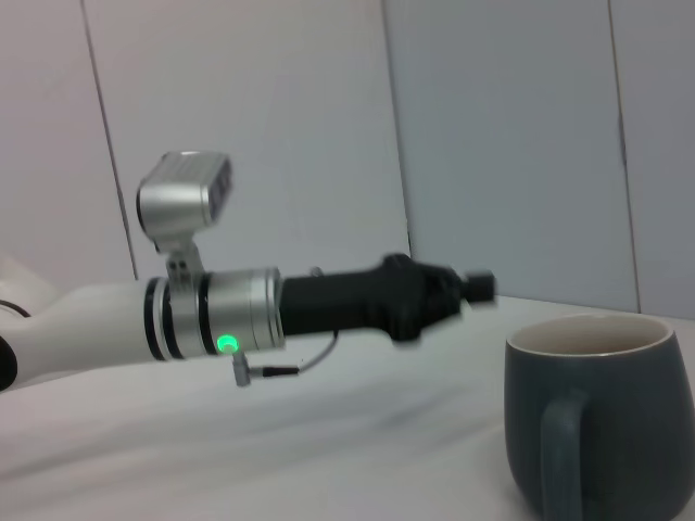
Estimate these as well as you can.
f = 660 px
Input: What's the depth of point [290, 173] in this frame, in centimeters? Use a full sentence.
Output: Point [290, 173] sits 90 cm from the camera.
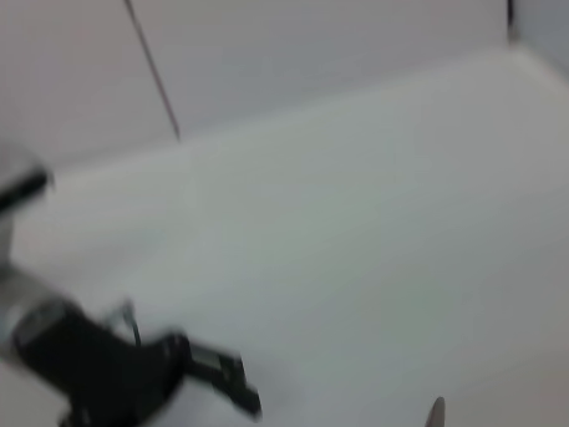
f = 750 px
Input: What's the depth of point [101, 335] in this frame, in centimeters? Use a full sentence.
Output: Point [101, 335] sits 48 cm from the camera.
